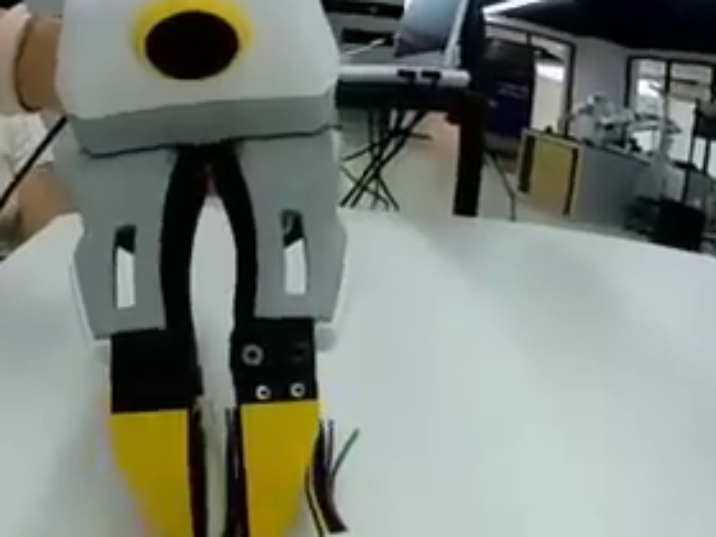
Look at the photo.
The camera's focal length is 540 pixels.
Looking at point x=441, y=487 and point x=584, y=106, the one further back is point x=584, y=106.
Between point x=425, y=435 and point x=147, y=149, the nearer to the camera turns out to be point x=147, y=149.
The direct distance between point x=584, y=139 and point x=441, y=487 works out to 5291 millimetres.
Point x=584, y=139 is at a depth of 4797 millimetres.
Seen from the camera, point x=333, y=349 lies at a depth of 266 millimetres.
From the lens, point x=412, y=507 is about 164 millimetres away.
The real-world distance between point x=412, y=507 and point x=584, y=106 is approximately 5816 millimetres.
